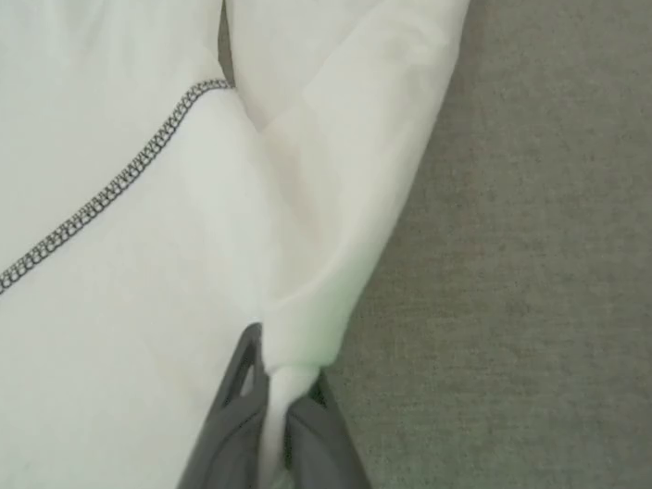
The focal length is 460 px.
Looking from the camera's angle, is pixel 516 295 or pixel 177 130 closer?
pixel 516 295

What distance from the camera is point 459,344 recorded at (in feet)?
0.443

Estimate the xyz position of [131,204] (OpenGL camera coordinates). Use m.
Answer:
(-0.070, 0.015, -0.158)

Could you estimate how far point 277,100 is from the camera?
0.569 ft

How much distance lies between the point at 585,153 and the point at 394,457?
0.389 feet

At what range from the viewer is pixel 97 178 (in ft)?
0.542

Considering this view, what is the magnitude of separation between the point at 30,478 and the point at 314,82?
0.526ft

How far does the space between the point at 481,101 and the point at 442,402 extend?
0.110 m

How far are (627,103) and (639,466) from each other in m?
0.123

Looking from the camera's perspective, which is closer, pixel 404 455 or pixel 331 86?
pixel 404 455

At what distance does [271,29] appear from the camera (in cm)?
19.1

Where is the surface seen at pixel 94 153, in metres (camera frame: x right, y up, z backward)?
(-0.090, 0.036, -0.171)

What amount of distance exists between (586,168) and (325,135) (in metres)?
0.087

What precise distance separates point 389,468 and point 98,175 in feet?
0.468

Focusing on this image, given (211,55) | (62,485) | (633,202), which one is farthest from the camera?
(211,55)

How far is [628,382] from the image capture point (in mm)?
129

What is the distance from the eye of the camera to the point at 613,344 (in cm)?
13.4

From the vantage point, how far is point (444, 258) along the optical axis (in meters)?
0.147

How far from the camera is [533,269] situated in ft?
0.473

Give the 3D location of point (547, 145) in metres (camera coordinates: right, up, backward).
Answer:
(0.075, 0.033, -0.166)

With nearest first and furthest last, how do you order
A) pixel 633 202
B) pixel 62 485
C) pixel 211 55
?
pixel 62 485 < pixel 633 202 < pixel 211 55

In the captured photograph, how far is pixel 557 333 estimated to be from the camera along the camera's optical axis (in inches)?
5.32

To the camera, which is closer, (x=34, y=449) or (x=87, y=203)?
(x=34, y=449)
